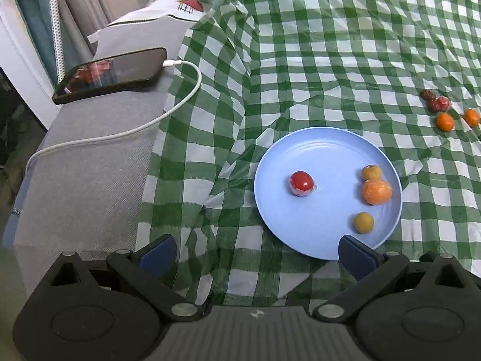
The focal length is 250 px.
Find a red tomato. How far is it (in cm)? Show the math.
Position in the image: (301, 181)
Edges: (295, 171), (307, 194)
Span in pixels = √((307 - 295)² + (194 - 171)²) = 26 px
Real span ≈ 3.2 cm
Distance from the camera = focal length × real span / span in pixels = 250 × 3.2 / 26 = 30.8 cm
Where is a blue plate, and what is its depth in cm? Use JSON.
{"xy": [310, 224], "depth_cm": 30.5}
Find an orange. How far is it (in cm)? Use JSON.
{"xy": [444, 121], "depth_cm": 36.3}
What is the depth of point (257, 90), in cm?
45.6
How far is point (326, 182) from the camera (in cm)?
33.5
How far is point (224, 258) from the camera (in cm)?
28.5
